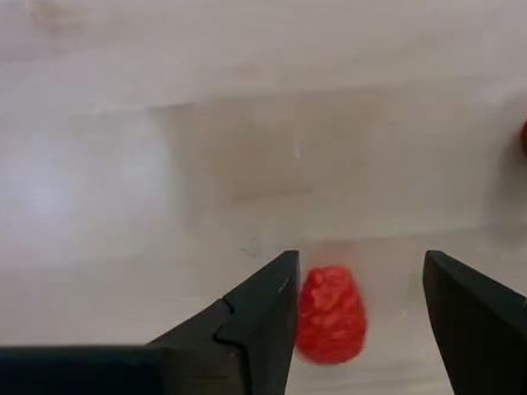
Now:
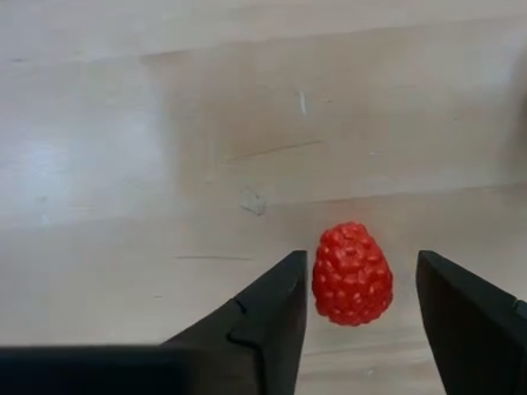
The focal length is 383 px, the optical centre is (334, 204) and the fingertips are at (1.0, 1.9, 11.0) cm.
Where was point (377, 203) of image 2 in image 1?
[364, 245]
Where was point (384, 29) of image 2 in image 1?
[373, 87]
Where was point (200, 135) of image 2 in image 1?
[201, 182]
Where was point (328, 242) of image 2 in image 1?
[311, 283]
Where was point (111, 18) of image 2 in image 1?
[120, 74]
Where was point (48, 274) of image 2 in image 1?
[51, 310]
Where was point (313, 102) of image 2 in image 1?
[307, 152]
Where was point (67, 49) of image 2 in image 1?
[77, 102]
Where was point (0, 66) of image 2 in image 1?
[12, 115]
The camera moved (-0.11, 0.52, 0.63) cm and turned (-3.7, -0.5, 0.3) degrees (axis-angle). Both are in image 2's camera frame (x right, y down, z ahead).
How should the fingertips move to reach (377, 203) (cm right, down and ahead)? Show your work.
Match in image 1: (364, 245)
Lens distortion: small
Corrected for the turn = (364, 245) rotated by (3.7, 0.5, -0.3) degrees = (367, 220)
Disparity in y = 220 - 203 = 17 px
Pixels from centre = 220 - 204 = 16 px
Depth = (focal length * move down - pixels from centre * move ahead) / disparity = (383 * 0.52 - 16 * 0.63) / 17 = (199.16 - 10.08) / 17 = 189.08 / 17 = 11.1 cm
Right of the camera = (x - centre x) * depth / focal length = (377 - 334) * 11.1 / 383 = 1.2 cm
Down from the camera = (y - centre y) * depth / focal length = (203 - 204) * 11.1 / 383 = 0.0 cm
From the fingertips = (right, down, depth) - fingertips = (1.2, 0.0, 11.1) - (1.0, 1.9, 11.0) = (0.2, -1.9, 0.1) cm
Between the fingers? maybe
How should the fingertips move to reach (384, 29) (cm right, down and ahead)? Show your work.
Match in image 1: (373, 87)
Lens distortion: small
Corrected for the turn = (373, 87) rotated by (3.7, 0.5, -0.3) degrees = (377, 59)
Disparity in y = 59 - 29 = 30 px
Pixels from centre = 59 - 204 = -145 px
Depth = (focal length * move down - pixels from centre * move ahead) / disparity = (383 * 0.52 - (-145) * 0.63) / 30 = (199.16 - (-91.35)) / 30 = 290.51 / 30 = 9.7 cm
Right of the camera = (x - centre x) * depth / focal length = (384 - 334) * 9.7 / 383 = 1.3 cm
Down from the camera = (y - centre y) * depth / focal length = (29 - 204) * 9.7 / 383 = -4.4 cm
From the fingertips = (right, down, depth) - fingertips = (1.3, -4.4, 9.7) - (1.0, 1.9, 11.0) = (0.3, -6.3, -1.3) cm
Between the fingers? no
